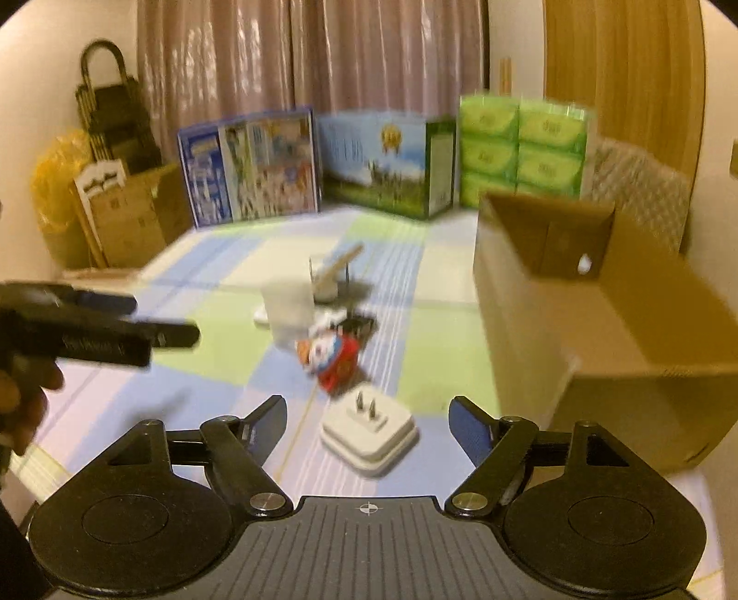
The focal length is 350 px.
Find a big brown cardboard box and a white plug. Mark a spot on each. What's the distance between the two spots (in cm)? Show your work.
Big brown cardboard box: at (628, 345), depth ≈ 33.5 cm
White plug: at (367, 428), depth ≈ 24.7 cm
Offset in the image plane ≈ 32.5 cm
Depth offset = 33.5 − 24.7 = 8.8 cm
Distance = √(offset in the image plane² + depth offset²) = √(32.5² + 8.8²) = 33.7 cm
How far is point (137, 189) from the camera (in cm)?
101.3
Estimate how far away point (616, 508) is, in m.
0.045
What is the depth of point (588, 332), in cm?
36.2
